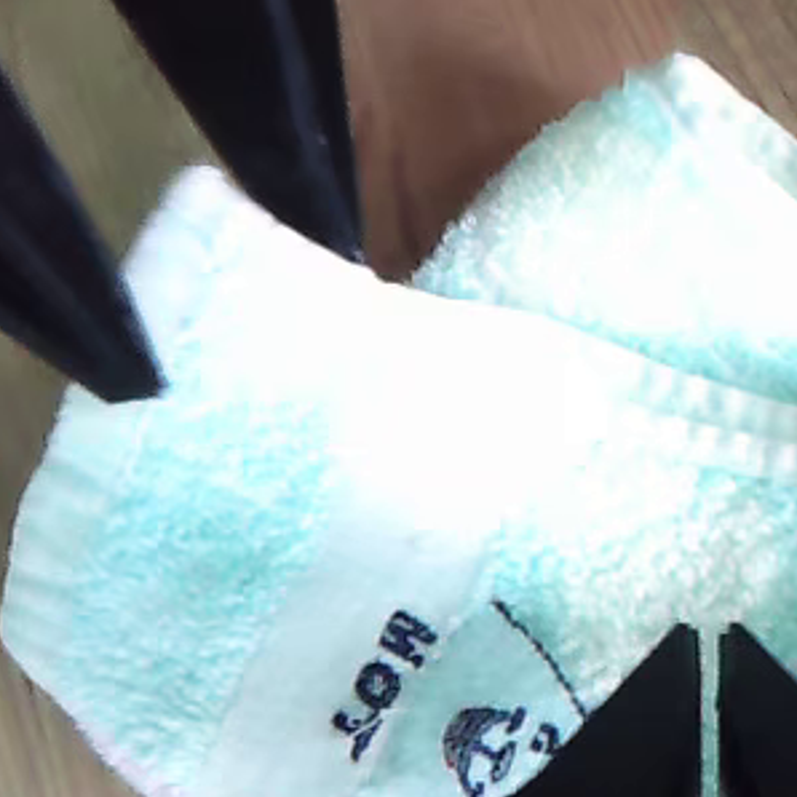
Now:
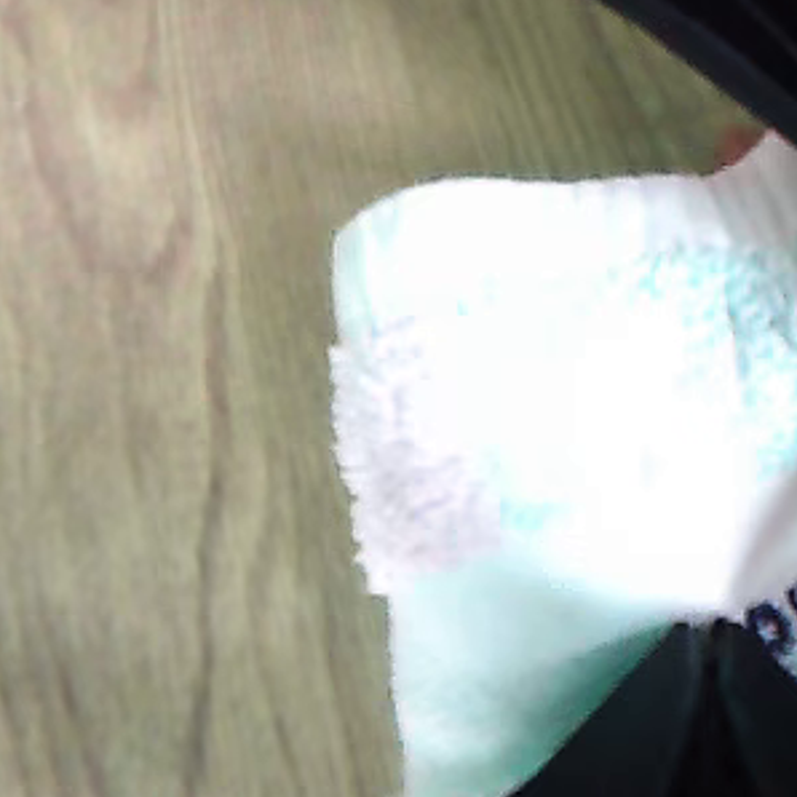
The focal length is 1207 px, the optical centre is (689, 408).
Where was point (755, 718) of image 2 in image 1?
on the gripper
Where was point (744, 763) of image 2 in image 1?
on the gripper
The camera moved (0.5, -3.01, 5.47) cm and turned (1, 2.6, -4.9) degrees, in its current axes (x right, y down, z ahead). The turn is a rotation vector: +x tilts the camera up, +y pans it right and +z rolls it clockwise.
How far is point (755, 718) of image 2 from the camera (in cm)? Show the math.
Match in image 1: it moves with the camera, so can't triangulate
Estimated depth: about 10.5 cm
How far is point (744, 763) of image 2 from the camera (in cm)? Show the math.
Match in image 1: it moves with the camera, so can't triangulate
Estimated depth: about 10.1 cm
